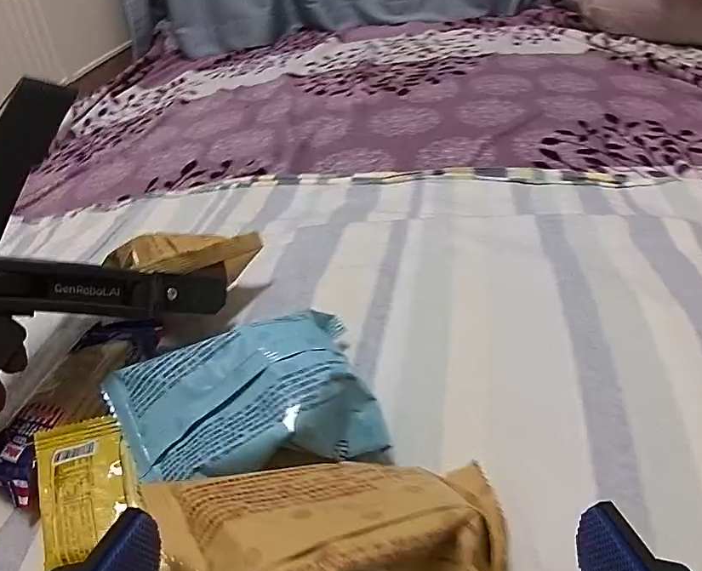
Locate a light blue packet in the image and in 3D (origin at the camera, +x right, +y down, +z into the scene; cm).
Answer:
[243, 403], at (-3.8, 4.1, 17.7)

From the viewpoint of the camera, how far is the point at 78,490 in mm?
174

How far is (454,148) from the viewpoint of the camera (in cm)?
58.8

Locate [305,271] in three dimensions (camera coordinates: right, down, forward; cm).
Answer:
(-2.7, -0.9, 31.0)

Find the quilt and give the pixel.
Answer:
(455, 97)

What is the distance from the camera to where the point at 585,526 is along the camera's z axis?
99 millimetres

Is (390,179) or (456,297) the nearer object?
(456,297)

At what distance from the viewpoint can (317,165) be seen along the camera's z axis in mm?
602

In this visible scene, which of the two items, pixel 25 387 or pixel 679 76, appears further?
pixel 679 76

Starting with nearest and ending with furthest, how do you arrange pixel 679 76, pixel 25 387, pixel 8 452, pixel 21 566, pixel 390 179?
pixel 21 566
pixel 8 452
pixel 25 387
pixel 390 179
pixel 679 76

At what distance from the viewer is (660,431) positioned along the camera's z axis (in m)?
0.170

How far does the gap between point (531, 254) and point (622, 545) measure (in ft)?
0.750

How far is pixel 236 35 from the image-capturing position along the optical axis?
124.1 cm

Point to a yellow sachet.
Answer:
(82, 489)

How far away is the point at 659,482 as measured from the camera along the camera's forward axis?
152 millimetres

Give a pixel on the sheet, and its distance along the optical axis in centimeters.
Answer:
(667,353), 20.4 centimeters

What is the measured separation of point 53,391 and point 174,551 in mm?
147

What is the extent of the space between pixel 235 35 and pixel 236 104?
0.517 m

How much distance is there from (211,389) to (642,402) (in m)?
0.169

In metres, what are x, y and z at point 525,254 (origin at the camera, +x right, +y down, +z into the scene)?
(0.101, -0.020, 0.293)

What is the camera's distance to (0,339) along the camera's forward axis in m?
0.200
